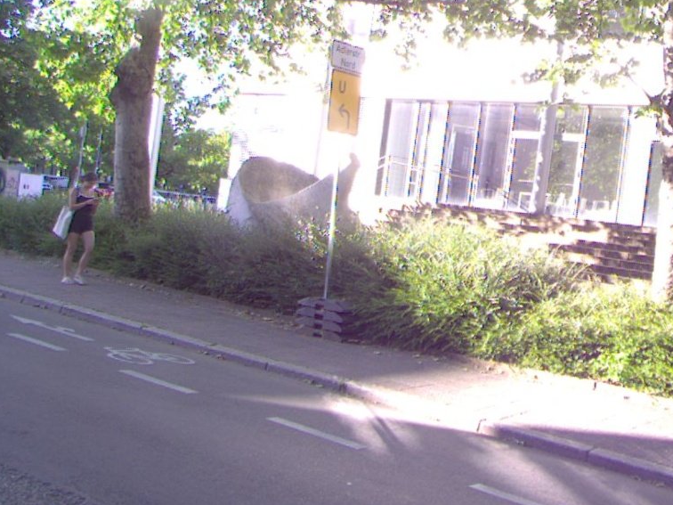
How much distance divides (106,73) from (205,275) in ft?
13.9

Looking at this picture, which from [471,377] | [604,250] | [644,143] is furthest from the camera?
[644,143]

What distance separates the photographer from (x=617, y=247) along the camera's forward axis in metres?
17.1

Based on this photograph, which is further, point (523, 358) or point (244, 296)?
point (244, 296)

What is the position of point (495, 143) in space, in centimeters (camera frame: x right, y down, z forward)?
(603, -399, 3300)

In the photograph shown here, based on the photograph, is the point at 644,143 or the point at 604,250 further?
the point at 644,143

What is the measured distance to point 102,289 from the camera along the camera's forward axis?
13.8 meters

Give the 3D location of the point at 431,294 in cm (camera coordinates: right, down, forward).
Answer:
(113, 47, 1039)

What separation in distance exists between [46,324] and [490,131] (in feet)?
72.5

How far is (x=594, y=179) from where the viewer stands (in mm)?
32248

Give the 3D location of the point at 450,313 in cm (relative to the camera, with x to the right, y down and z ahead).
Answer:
(131, 67, 1013)

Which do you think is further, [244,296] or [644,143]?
[644,143]

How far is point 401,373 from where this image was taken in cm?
913

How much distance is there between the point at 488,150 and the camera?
3072 cm

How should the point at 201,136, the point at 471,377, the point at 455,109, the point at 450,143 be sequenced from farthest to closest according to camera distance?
the point at 201,136
the point at 455,109
the point at 450,143
the point at 471,377

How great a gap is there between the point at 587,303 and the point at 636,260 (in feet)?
24.2

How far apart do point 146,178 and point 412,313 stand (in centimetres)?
719

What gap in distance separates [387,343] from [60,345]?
3.56 metres

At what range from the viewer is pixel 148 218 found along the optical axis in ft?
53.1

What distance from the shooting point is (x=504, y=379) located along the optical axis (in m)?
9.22

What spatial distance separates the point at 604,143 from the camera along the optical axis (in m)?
32.2

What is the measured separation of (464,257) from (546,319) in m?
1.76

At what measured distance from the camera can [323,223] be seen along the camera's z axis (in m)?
14.0
